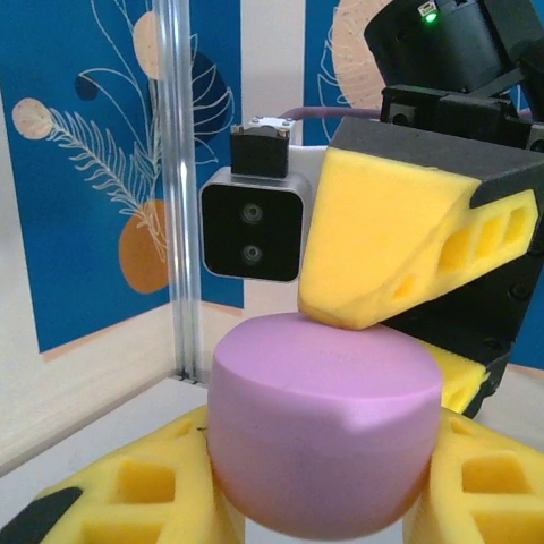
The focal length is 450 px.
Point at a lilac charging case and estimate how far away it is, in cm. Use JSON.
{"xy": [324, 413], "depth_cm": 6.1}
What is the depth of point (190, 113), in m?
0.759
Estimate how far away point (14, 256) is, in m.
0.559
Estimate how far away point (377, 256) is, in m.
0.085
